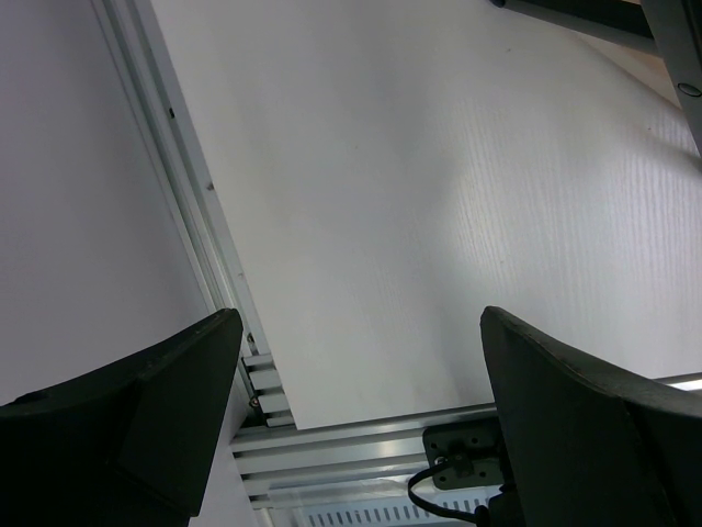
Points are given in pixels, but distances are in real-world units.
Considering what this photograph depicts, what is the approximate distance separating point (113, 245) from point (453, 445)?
0.367m

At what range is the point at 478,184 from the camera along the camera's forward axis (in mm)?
356

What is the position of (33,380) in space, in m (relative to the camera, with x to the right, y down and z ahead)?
(-0.212, 0.076, 0.278)

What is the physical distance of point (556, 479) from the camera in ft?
0.298

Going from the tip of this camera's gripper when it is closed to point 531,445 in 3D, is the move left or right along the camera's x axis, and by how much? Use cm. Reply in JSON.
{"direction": "right", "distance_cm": 4.2}

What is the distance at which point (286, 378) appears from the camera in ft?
1.434

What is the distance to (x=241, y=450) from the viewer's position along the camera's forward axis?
470 millimetres

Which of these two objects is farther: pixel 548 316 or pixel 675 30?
pixel 548 316

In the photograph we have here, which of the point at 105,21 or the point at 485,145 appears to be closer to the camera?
the point at 485,145

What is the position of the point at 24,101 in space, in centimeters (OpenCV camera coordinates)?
(-24.4, -11.9, 31.1)

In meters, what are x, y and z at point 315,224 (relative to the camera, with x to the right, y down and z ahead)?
(-0.037, -0.036, 0.388)

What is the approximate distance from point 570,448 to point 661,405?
2.6 cm

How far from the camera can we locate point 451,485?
434 mm

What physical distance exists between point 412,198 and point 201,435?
0.288 metres

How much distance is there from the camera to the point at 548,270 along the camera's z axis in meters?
0.366

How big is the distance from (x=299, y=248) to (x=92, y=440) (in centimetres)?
33.0

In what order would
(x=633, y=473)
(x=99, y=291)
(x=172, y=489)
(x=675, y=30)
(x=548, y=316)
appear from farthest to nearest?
1. (x=548, y=316)
2. (x=99, y=291)
3. (x=675, y=30)
4. (x=172, y=489)
5. (x=633, y=473)

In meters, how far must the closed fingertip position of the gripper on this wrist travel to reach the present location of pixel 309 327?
0.275

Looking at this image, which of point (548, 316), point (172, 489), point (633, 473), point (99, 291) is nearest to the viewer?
point (633, 473)

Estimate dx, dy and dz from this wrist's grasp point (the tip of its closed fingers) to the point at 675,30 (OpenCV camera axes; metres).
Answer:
(0.137, -0.120, 0.035)

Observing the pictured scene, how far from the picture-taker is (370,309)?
402 mm

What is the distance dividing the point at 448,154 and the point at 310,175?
0.388ft

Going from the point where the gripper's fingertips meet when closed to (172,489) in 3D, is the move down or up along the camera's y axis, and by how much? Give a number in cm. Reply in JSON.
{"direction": "down", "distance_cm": 3.2}

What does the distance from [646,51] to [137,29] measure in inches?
15.73

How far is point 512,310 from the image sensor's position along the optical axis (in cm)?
38.1

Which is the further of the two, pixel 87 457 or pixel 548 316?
pixel 548 316

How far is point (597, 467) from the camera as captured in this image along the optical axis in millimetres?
75
